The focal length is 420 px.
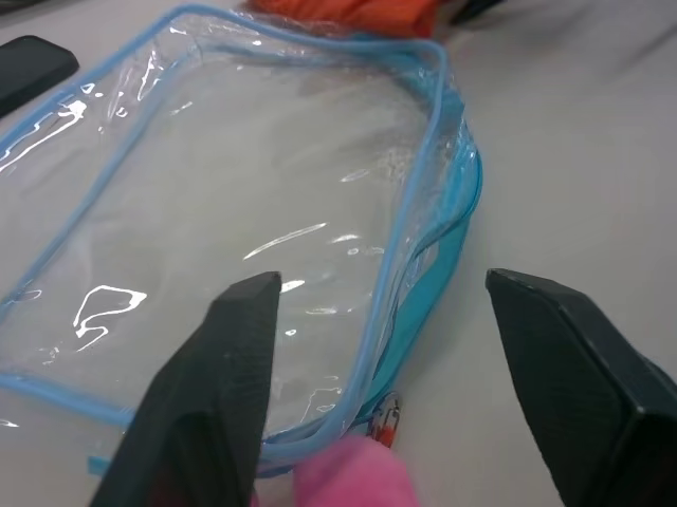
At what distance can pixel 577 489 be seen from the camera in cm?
6.7

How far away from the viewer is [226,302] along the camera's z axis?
7.8 centimetres

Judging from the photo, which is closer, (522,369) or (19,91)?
(522,369)

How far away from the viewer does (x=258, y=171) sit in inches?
9.16

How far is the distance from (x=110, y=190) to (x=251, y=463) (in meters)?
0.22

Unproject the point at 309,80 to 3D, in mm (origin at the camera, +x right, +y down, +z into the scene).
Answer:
(-19, -114, 270)

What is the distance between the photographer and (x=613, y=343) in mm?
64

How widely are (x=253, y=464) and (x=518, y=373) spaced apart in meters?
0.06

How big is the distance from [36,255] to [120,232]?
4.5 cm

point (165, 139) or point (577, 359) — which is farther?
point (165, 139)

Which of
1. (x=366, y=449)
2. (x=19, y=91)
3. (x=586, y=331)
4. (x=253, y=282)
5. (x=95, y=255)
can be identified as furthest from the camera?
(x=19, y=91)

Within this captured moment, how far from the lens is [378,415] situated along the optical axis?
0.15m

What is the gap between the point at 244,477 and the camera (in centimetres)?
6.9

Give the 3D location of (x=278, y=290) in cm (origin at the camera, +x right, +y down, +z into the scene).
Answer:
(-1.4, 0.8, 9.6)

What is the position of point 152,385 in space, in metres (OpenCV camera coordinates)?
(-0.028, 0.020, 0.063)

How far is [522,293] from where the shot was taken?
0.08 metres

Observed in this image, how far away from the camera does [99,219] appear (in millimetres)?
230

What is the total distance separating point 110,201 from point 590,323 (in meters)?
0.24

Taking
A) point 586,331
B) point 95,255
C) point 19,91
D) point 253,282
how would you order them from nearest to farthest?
point 586,331
point 253,282
point 95,255
point 19,91

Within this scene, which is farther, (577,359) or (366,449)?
(366,449)

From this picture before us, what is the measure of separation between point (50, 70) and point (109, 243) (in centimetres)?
21.1

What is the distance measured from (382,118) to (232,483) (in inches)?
8.52

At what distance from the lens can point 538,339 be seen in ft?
0.25
